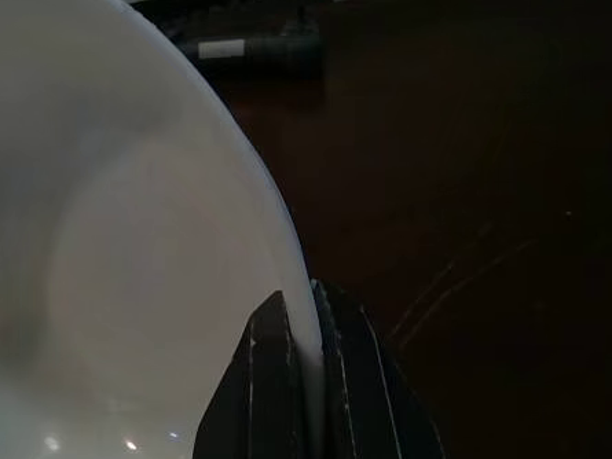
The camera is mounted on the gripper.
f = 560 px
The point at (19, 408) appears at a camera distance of six inches.
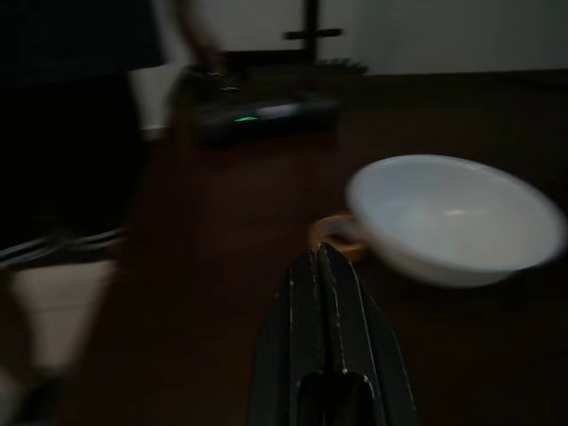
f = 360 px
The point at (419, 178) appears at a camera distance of thirteen inches.
